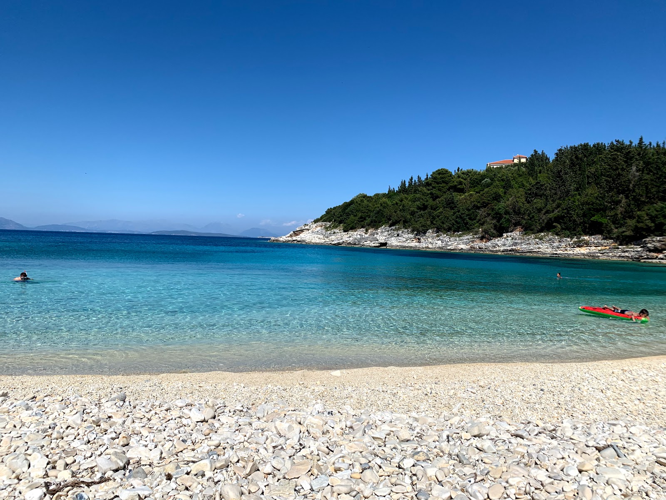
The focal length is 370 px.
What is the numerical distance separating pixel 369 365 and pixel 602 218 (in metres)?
79.3

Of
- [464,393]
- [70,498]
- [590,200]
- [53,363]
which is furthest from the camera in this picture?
[590,200]

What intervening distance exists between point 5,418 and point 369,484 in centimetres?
536

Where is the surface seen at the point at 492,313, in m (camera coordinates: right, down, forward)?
(7.58, 3.02, 17.34)

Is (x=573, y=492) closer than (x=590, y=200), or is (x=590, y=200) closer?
(x=573, y=492)

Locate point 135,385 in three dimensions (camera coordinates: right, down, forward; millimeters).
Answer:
(-4110, 2819, 7598)

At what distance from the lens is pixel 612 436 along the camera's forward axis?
5.47m

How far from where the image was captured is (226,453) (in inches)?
186

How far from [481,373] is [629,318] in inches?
480

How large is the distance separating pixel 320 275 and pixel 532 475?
96.4 ft

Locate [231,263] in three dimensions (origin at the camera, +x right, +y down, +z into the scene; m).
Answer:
(-12.79, 1.65, 46.06)

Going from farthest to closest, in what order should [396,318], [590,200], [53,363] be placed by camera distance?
[590,200] → [396,318] → [53,363]

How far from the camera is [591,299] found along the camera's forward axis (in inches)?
900

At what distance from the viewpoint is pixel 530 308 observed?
747 inches

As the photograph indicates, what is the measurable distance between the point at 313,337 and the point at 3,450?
28.4ft

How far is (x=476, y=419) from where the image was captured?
6.09 metres

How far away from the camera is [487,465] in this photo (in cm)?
460

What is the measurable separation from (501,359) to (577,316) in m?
9.39

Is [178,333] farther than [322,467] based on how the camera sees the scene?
Yes

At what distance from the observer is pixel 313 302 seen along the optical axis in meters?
19.2

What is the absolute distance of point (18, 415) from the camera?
5.51 metres

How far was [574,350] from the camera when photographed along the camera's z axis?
11875 mm

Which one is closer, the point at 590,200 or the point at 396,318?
the point at 396,318
